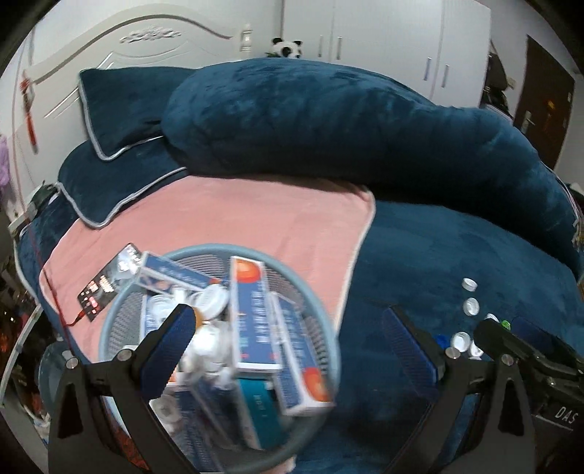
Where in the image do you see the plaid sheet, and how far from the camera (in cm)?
The camera can't see the plaid sheet from here.

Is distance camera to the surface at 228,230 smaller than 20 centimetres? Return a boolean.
false

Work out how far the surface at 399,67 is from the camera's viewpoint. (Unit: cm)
approx. 106.0 centimetres

